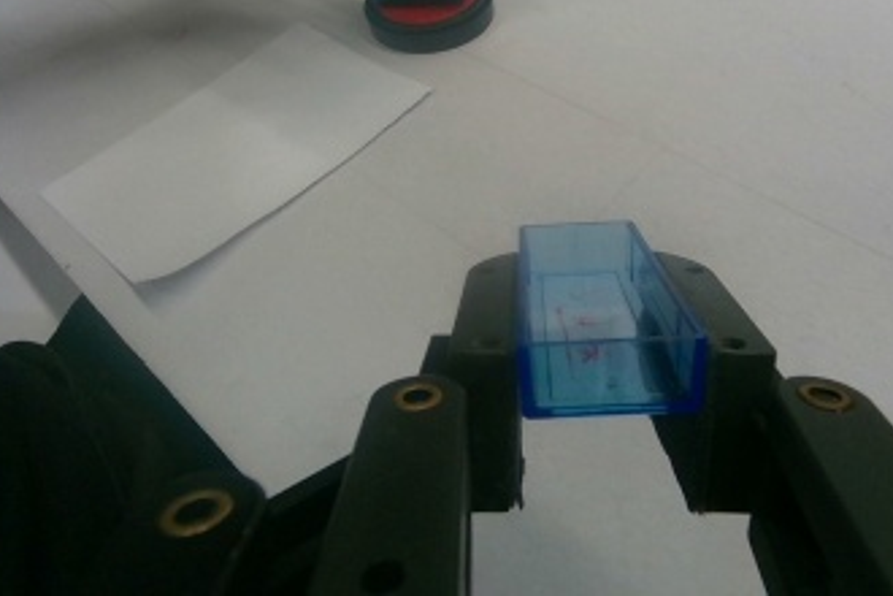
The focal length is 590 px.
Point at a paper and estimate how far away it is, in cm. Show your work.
Pixel: (255, 136)
Endpoints: (93, 242), (370, 62)
Size in pixels = √((370 − 93)² + (242 − 62)²) = 330 px
True size ≈ 14.8 cm
Distance from the camera = focal length × true size / size in pixels = 590 × 14.8 / 330 = 26.5 cm
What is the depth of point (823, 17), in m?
0.305
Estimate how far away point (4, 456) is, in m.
0.221
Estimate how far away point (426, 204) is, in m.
0.243
